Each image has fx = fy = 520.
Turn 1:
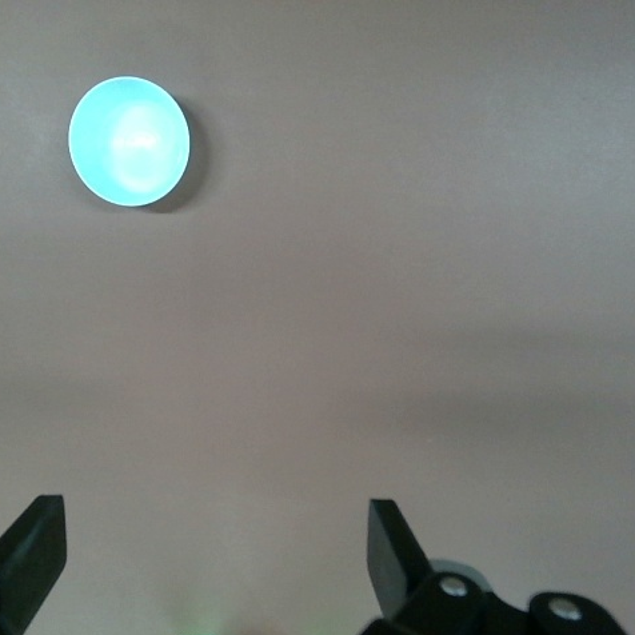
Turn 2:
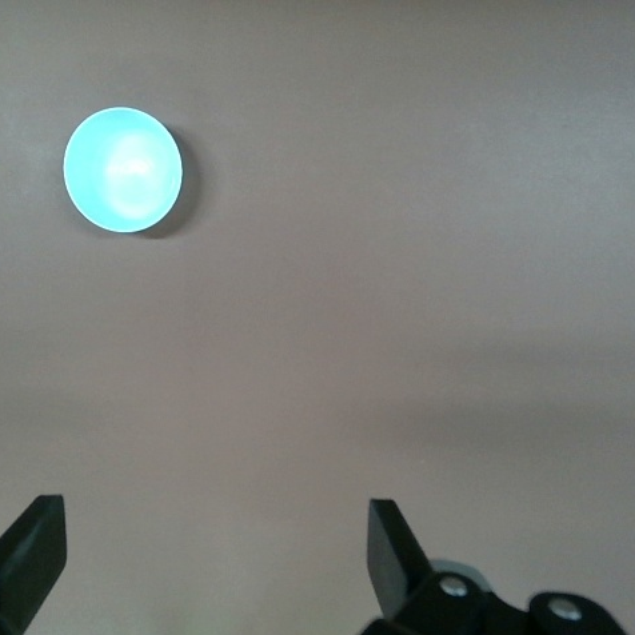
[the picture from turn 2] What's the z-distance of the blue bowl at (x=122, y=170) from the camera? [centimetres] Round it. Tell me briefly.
55 centimetres.
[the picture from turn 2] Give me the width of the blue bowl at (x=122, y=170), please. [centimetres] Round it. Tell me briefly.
Looks like 12 centimetres.
